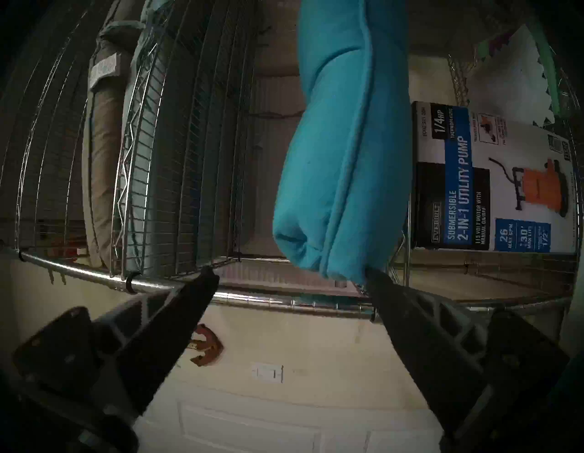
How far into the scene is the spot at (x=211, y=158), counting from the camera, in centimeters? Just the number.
54.9

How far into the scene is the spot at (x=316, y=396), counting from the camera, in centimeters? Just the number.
72.4

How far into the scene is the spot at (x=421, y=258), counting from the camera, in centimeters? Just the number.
65.3

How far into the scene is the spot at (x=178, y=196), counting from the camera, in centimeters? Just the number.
43.2

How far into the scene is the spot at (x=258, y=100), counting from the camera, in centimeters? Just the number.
87.9

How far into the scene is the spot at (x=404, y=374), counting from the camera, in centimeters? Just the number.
68.4

